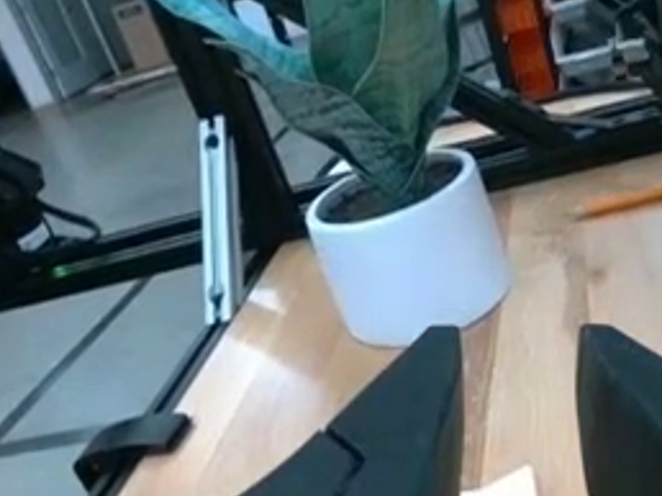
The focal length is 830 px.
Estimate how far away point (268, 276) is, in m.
0.592
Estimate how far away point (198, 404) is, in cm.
45.1
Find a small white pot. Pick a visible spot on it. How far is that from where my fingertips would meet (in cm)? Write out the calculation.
Where the fingertips would meet: pixel (515, 359), depth ≈ 10.9 cm
Small white pot: pixel (409, 253), depth ≈ 41.6 cm
Forward = object depth - fingertip depth = 41.6 - 10.9 = 30.7 cm
Right of the fingertips ≈ -2.3 cm
Down from the fingertips ≈ -0.1 cm
Distance = sqrt(forward^2 + right^2 + down^2) = sqrt(30.7^2 + (-2.3)^2 + (-0.1)^2) = 30.8 cm
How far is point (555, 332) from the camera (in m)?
0.406
